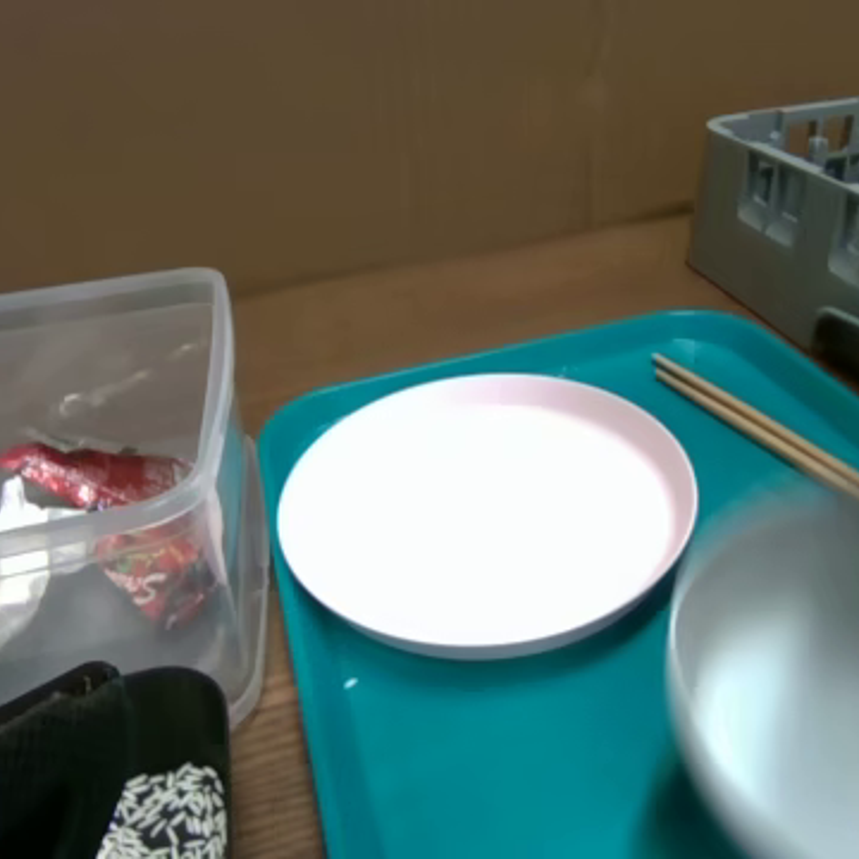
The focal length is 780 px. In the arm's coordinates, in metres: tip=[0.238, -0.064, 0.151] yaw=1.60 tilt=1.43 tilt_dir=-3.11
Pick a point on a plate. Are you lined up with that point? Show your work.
Plate: pixel (485, 516)
Going straight down, the gripper lands: below the image
Error right in the image ≈ -0.015 m
Error up in the image ≈ 0.216 m
Image right, in the arm's axes = (cos(yaw), sin(yaw)) = (cos(1.60), sin(1.60)) = (-0.029, 1.000)
Image up, in the arm's axes = (-sin(yaw), cos(yaw)) = (-1.000, -0.029)
Move = error right * image right + error up * image up = -0.015 * (-0.029, 1.000) + 0.216 * (-1.000, -0.029) = (-0.216, -0.021) m
Target = tip + move = (0.238, -0.064) + (-0.216, -0.021) = (0.022, -0.085) m
Distance to move = sqrt((-0.216)^2 + (-0.021)^2) = 0.217 m
Lined up (within 0.02 m)? 0.217 >= 0.02, so no
